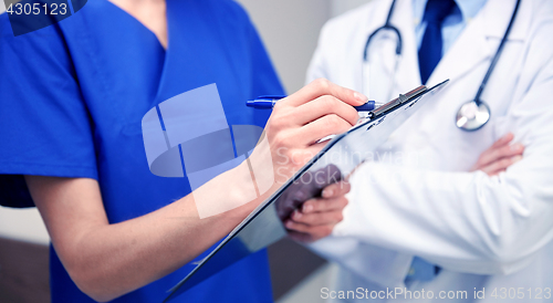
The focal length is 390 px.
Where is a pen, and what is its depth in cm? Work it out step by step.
Location: (274, 98)
Opposite edges: (246, 102), (378, 106)
Span in pixels = sqrt((378 - 246)**2 + (106 - 102)**2) = 132 px
Physical span ~ 11.6 cm
Distance = focal length * physical span / span in pixels = 390 * 11.6 / 132 = 34.3 cm
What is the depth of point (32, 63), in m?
0.356
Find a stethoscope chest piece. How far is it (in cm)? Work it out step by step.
Location: (472, 115)
Opposite edges: (456, 124), (489, 107)
Span in pixels = sqrt((489 - 456)**2 + (124 - 107)**2) = 37 px
Physical span ~ 5.2 cm
Distance = focal length * physical span / span in pixels = 390 * 5.2 / 37 = 54.8 cm
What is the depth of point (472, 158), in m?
0.576
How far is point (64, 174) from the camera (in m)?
0.360
